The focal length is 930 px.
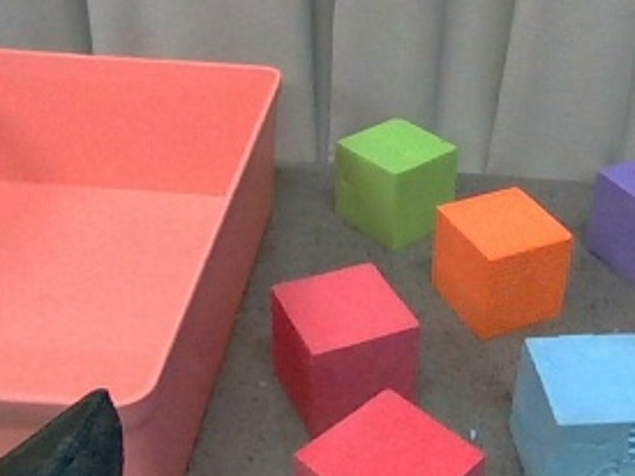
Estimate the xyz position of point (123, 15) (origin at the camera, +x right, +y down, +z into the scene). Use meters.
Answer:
(-0.139, -0.162, 0.691)

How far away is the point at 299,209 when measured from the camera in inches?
26.54

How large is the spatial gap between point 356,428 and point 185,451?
9.5 cm

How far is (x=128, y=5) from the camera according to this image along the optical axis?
2.252ft

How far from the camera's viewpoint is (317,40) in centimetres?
69.9

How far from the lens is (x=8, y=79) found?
654mm

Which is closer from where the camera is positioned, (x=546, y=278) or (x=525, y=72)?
(x=546, y=278)

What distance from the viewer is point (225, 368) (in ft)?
1.73

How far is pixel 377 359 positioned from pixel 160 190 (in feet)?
0.91

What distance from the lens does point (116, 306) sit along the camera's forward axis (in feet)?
1.89

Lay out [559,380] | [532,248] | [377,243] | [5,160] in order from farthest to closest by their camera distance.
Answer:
[5,160] > [377,243] > [532,248] > [559,380]

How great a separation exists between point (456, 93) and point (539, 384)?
0.33 meters

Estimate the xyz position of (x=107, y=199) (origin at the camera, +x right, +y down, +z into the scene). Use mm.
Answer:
(-148, -27, 676)

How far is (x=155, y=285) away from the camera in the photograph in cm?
59.2

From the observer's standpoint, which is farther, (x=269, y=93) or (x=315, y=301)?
(x=269, y=93)

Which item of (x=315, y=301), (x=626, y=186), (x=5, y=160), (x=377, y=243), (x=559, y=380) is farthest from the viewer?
(x=5, y=160)

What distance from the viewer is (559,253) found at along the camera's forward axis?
1.762ft

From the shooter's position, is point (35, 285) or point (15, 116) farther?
point (15, 116)

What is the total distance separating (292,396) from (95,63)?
281 mm

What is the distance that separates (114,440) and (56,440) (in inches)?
0.47

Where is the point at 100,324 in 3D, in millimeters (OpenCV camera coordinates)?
(-127, 52, 561)

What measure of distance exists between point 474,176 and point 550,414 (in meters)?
0.33

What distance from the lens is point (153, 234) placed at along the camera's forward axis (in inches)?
25.17
